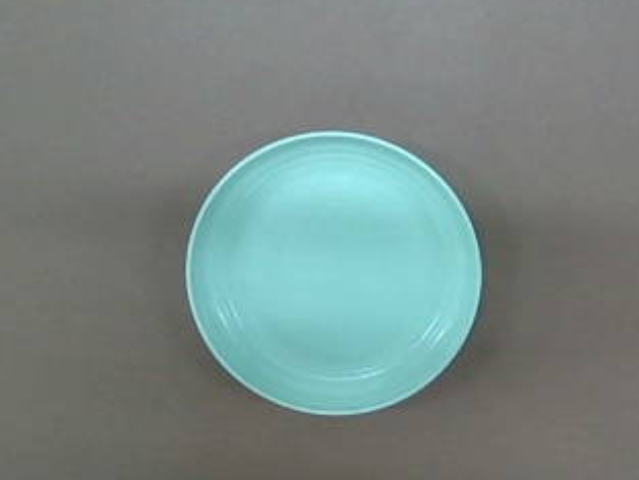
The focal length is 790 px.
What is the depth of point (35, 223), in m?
0.54
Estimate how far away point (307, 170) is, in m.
0.53
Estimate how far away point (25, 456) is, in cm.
57.5
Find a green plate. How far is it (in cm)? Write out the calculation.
Position in the image: (333, 256)
Edges: (186, 273), (480, 273)
Apparent size = 480 - 186 = 294 px
True size ≈ 19.6 cm
Distance = focal length × true size / apparent size = 790 × 19.6 / 294 = 52.7 cm
